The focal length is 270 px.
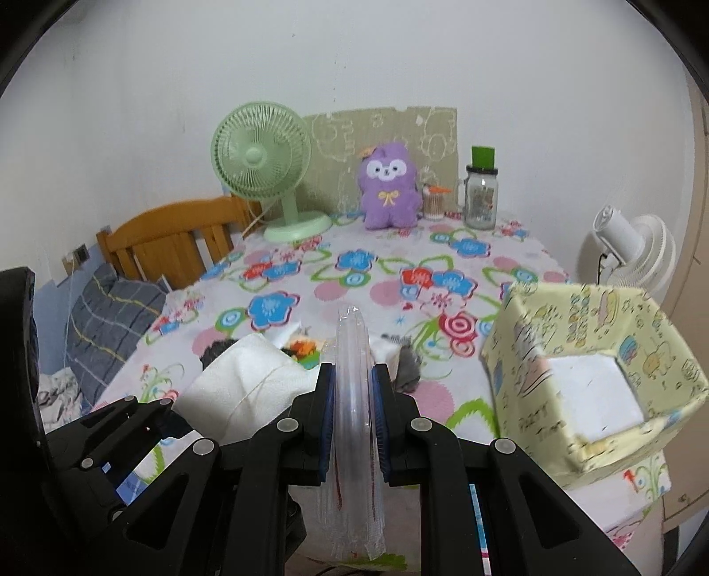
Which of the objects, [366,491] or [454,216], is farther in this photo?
[454,216]

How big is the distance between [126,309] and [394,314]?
36.79 inches

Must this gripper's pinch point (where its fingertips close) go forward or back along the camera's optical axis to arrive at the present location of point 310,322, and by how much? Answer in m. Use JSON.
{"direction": "forward", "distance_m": 0.217}

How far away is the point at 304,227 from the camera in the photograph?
60.0 cm

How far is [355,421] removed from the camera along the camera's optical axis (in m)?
0.09

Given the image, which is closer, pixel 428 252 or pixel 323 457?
pixel 323 457

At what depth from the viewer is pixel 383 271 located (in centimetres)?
43.0

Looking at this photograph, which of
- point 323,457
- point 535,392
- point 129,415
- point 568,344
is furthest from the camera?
point 568,344

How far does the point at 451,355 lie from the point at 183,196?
90.8cm

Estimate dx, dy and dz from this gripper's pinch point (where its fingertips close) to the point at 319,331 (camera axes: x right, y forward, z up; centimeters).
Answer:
(-4.1, 20.2, 0.3)

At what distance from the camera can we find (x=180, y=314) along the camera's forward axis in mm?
398

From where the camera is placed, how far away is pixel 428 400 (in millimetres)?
233

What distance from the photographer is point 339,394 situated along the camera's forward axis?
0.326 ft

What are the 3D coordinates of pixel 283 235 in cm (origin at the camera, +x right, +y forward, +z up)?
(-15.6, 59.5, 15.5)

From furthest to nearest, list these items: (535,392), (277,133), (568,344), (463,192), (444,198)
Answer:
(463,192), (444,198), (277,133), (568,344), (535,392)

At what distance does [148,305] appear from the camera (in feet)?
2.53

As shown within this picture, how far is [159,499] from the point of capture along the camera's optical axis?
1.64 inches

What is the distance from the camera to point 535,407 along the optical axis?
4.99 inches

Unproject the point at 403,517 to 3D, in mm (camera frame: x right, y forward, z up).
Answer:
(37, 150, -154)

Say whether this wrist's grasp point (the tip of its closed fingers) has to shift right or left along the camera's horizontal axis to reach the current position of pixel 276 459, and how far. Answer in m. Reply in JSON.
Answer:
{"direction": "left", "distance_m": 0.021}

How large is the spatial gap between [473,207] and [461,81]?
33.3cm

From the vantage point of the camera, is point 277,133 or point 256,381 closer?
point 256,381

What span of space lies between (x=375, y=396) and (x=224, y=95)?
2.762ft

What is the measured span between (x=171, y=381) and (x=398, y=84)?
2.426ft

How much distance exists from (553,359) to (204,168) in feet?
3.04

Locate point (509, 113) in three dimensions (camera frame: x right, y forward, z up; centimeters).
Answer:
(39.1, 47.0, 47.4)

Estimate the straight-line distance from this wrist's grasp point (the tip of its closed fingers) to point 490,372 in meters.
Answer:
0.17
